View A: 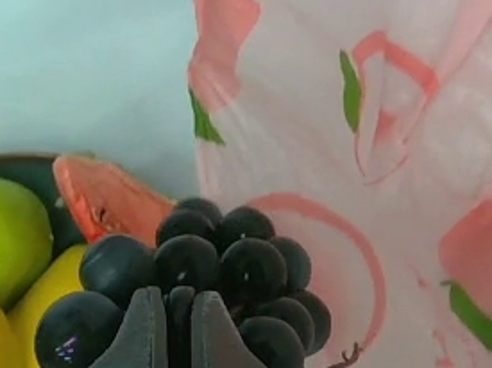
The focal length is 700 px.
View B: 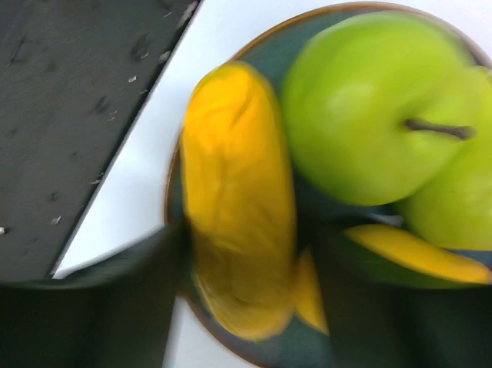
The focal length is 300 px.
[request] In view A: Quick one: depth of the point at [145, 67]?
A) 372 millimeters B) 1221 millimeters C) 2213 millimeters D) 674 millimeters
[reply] A
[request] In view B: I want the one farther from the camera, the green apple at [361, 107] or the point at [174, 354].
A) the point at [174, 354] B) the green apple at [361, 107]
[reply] A
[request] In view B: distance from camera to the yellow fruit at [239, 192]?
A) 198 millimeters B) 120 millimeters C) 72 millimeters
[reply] B
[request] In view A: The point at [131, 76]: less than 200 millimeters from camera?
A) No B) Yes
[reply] A
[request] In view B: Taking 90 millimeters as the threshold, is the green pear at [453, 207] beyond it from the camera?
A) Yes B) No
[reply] A
